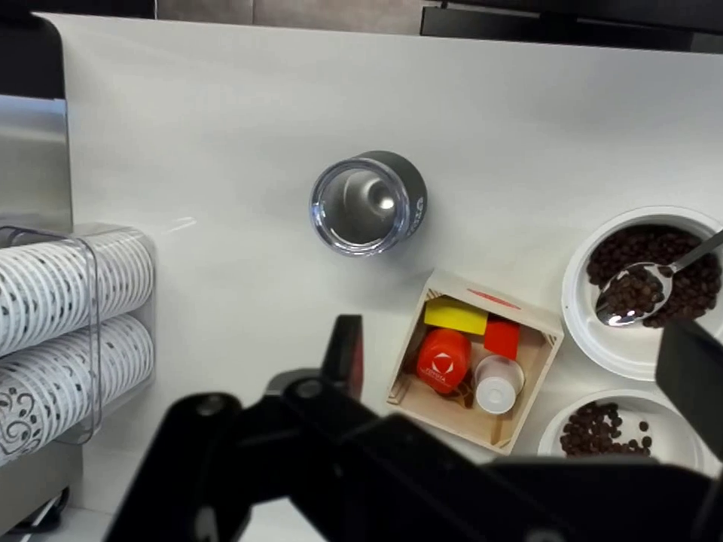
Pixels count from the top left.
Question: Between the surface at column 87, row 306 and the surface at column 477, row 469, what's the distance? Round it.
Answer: around 22 in

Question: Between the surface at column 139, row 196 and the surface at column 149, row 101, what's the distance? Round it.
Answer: around 4 in

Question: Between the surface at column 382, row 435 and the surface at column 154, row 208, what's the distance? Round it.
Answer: around 24 in

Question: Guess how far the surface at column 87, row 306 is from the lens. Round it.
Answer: around 22 in

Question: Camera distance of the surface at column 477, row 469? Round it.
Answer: around 3 in

